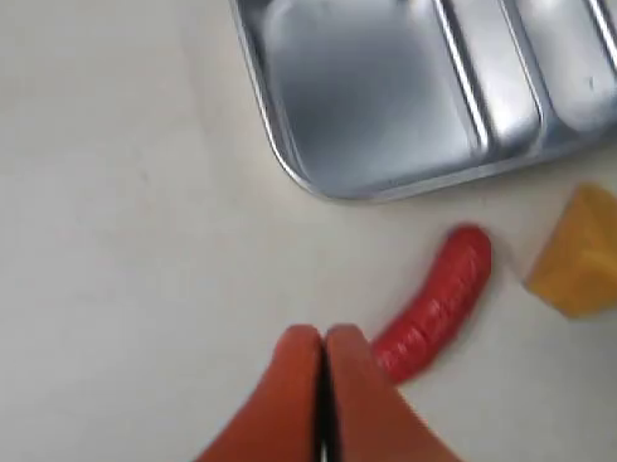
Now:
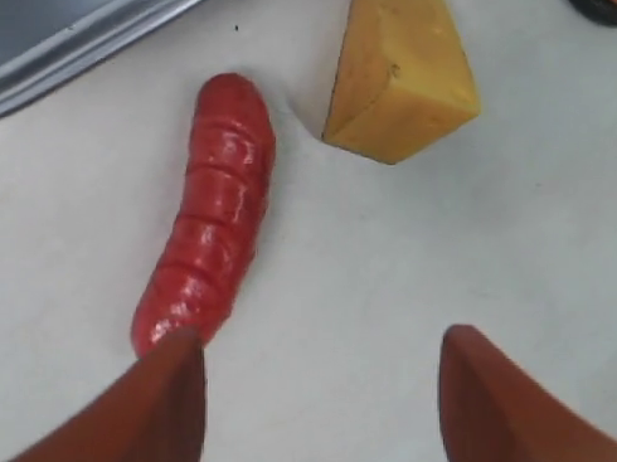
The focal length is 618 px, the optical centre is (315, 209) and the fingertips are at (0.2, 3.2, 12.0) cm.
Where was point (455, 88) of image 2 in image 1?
out of view
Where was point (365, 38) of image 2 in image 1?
[571, 226]
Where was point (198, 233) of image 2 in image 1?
[427, 307]
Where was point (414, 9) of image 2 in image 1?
[613, 218]
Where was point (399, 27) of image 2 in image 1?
[598, 225]
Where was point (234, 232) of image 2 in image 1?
[450, 315]
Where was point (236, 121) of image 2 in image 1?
[472, 250]
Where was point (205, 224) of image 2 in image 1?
[435, 302]
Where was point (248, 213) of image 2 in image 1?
[462, 308]
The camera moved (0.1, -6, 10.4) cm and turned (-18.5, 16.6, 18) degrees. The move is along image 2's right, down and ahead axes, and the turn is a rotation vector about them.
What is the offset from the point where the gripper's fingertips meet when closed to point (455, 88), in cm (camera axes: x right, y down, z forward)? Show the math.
Same point in image 1: out of view, so can't triangulate
Estimated depth ≈ 19.4 cm
Right of the camera = (x - centre x) × depth / focal length = (455 - 315) × 19.4 / 618 = 4.4 cm
Down from the camera = (y - centre y) × depth / focal length = (88 - 209) × 19.4 / 618 = -3.8 cm
From the fingertips = (right, down, depth) - fingertips = (4.4, -3.8, 19.4) - (0.2, 3.2, 12.0) = (4.2, -7.0, 7.4) cm
Between the fingers? no
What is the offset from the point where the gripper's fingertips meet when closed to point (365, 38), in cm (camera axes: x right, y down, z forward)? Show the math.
Same point in image 1: (571, 226)
Lens distortion: small
With the camera's turn undone = (571, 226) rotated by (18.5, -16.6, -18) degrees = (351, -24)
Disparity in y = -24 - 38 = -62 px
Pixels from centre = -24 - 209 = -233 px
Depth = (focal length × move down - pixels from centre × move ahead) / disparity = (618 × (-6) - (-233) × 10.4) / (-62) = (-3708 - (-2423.2)) / (-62) = -1284.8 / (-62) = 20.7 cm
Right of the camera = (x - centre x) × depth / focal length = (365 - 315) × 20.7 / 618 = 1.7 cm
Down from the camera = (y - centre y) × depth / focal length = (38 - 209) × 20.7 / 618 = -5.7 cm
From the fingertips = (right, down, depth) - fingertips = (1.7, -5.7, 20.7) - (0.2, 3.2, 12.0) = (1.5, -8.9, 8.7) cm
Between the fingers? no
